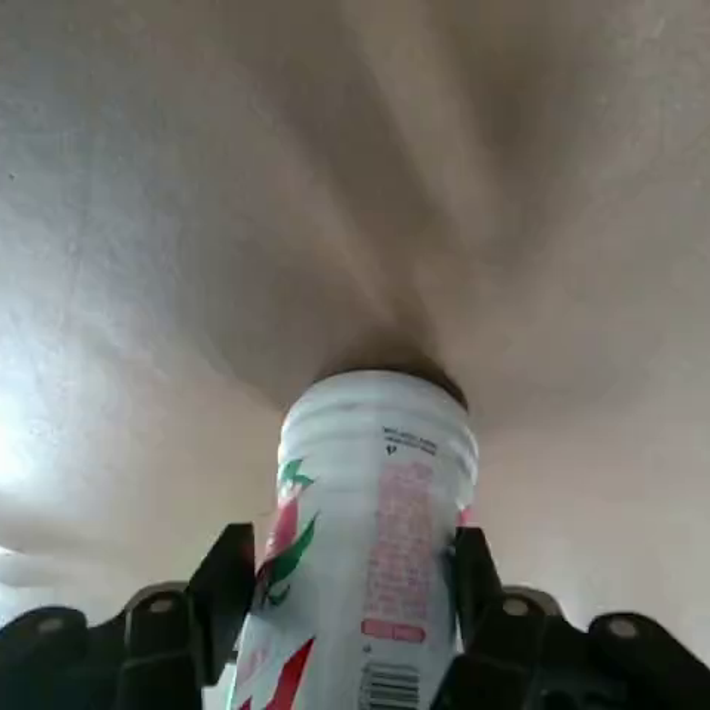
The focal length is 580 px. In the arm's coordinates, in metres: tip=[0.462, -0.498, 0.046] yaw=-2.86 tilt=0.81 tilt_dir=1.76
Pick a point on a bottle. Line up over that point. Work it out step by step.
Bottle: pixel (349, 627)
Spot straight below the gripper: (377, 389)
Error right in the picture: about 0.003 m
Error up in the picture: about 0.026 m, ignoring height (the point only appears below the landing spot because of the viewpoint)
Picture right, in the arm's axes = (cos(yaw), sin(yaw)) = (cos(-2.86), sin(-2.86)) = (-0.961, -0.278)
Picture up, in the arm's axes = (-sin(yaw), cos(yaw)) = (0.278, -0.961)
Move = error right * picture right + error up * picture up = 0.003 * (-0.961, -0.278) + 0.026 * (0.278, -0.961) = (0.004, -0.026) m
New position = tip + move = (0.462, -0.498) + (0.004, -0.026) = (0.466, -0.524) m
Distance to move = sqrt(0.004^2 + (-0.026)^2) = 0.026 m
Lined up already (within 0.02 m)? 0.026 >= 0.02, so no
